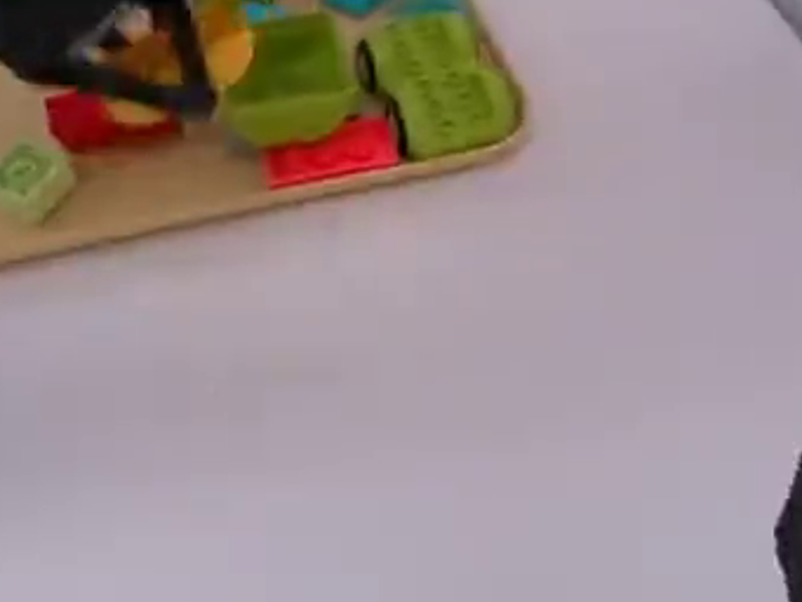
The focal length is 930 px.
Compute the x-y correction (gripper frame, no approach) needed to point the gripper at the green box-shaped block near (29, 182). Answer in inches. Left 6.0 inches and down 4.9 inches.
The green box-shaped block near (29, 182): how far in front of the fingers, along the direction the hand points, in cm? 32.1 centimeters.
